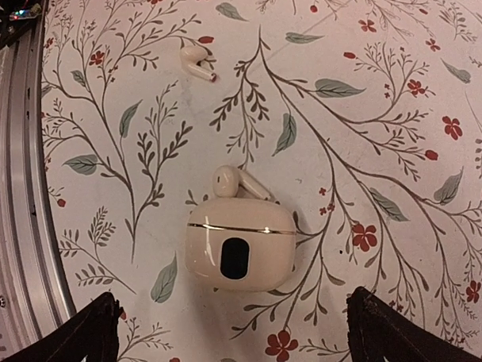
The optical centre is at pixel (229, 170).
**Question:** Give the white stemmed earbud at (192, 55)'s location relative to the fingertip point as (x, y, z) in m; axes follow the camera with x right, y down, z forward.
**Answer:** (-0.025, -0.126, 0.070)

